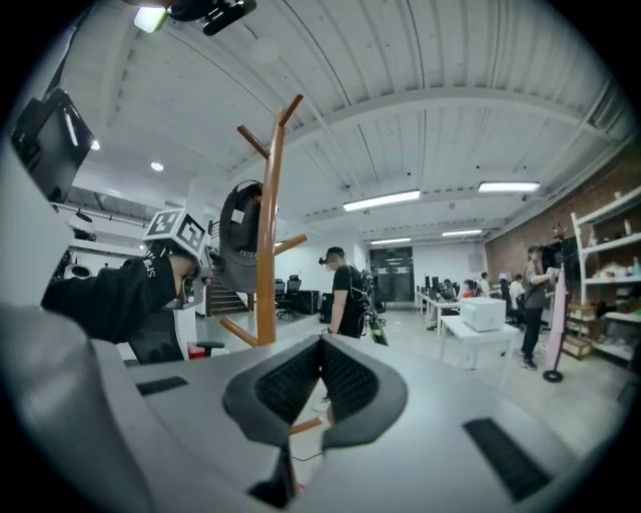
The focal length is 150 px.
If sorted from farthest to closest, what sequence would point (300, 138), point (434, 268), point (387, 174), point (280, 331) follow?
point (434, 268), point (280, 331), point (387, 174), point (300, 138)

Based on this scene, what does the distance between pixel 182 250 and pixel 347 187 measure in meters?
2.64

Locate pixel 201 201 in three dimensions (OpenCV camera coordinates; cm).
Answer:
(-161.6, -77.2, 164.9)

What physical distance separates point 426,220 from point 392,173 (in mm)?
2295

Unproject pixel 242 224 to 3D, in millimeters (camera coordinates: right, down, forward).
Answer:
(-211, -91, 371)

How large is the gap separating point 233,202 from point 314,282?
435.1 centimetres

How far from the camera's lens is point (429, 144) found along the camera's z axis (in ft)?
4.48

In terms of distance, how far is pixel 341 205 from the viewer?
3108 millimetres

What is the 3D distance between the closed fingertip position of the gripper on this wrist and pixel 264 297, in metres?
0.15

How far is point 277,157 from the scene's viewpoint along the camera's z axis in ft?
0.92

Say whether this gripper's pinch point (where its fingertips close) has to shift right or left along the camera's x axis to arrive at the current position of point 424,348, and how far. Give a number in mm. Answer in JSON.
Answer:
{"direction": "right", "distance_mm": 1793}

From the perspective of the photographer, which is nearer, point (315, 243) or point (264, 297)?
point (264, 297)

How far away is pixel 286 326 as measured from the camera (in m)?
3.08

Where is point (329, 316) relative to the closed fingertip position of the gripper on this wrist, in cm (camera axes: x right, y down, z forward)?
(20.9, 160.1, 412.4)

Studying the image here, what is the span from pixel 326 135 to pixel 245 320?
4.07 metres

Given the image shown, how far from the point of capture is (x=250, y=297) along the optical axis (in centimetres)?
430.0

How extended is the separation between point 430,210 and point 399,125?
7.974 ft

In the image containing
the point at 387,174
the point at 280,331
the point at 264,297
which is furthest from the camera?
the point at 280,331

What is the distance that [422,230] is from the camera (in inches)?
150.40

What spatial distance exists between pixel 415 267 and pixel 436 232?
1.21 meters

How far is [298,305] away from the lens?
4110mm

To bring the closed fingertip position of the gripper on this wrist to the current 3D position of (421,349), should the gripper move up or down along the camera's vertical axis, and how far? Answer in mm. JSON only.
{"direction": "down", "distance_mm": 1514}

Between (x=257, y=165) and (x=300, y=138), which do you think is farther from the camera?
(x=257, y=165)

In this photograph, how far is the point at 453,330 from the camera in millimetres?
1121

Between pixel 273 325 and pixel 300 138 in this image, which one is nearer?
pixel 273 325

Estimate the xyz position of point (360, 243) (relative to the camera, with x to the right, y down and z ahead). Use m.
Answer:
(1.139, -0.456, 4.438)

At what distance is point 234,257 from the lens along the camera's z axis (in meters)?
0.37
